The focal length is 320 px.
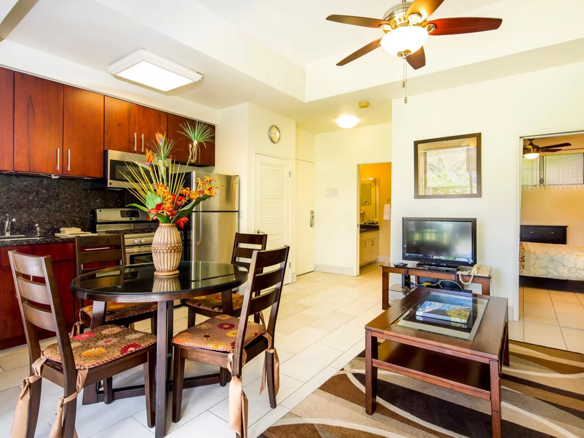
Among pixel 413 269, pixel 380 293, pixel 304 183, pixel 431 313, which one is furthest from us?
pixel 304 183

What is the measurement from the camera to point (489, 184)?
359 centimetres

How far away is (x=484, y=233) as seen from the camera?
3.63 meters

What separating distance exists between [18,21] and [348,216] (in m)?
4.75

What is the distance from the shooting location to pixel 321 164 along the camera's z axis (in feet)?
19.6

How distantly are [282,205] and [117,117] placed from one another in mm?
2459

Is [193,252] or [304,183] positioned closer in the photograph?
[193,252]

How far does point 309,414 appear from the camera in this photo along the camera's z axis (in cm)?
184

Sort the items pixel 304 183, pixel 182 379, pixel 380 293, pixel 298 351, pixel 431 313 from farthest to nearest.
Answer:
pixel 304 183 > pixel 380 293 > pixel 298 351 > pixel 431 313 > pixel 182 379

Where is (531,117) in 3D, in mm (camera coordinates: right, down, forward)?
(2580, -1092, 3348)

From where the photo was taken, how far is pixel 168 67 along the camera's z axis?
3.08m

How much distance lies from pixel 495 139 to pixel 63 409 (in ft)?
14.2

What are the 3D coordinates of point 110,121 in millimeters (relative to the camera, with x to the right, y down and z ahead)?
(-1971, -1062, 3458)

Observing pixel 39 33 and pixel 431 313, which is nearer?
pixel 431 313

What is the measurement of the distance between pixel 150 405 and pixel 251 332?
0.64 m

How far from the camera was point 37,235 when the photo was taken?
10.6 feet

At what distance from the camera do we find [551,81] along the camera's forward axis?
324 centimetres

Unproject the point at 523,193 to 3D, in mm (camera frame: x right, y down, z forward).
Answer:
(5316, -595, 7150)

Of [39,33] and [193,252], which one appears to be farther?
[193,252]

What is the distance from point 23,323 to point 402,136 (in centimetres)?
410

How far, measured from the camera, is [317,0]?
2.78m

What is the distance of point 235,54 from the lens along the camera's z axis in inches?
128

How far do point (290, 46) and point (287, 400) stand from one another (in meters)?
3.55
